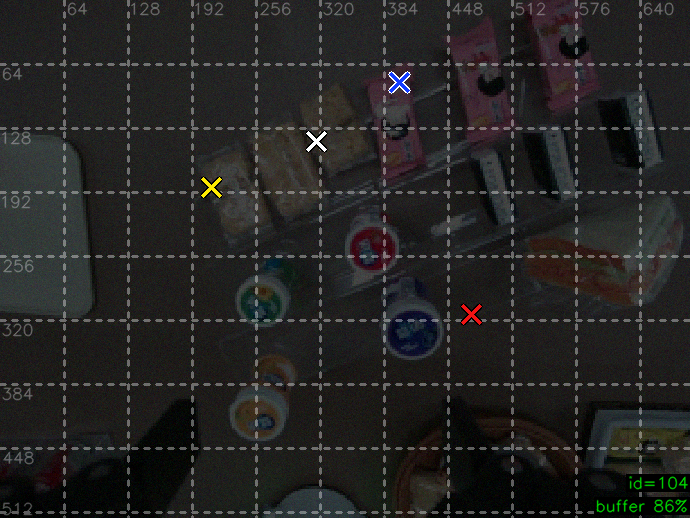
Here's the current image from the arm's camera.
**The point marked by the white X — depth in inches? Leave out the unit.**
20.3

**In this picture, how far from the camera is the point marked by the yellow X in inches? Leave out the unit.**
20.6

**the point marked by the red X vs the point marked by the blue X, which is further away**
point marked by the red X

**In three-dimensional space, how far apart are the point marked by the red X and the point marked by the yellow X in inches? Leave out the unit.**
15.2

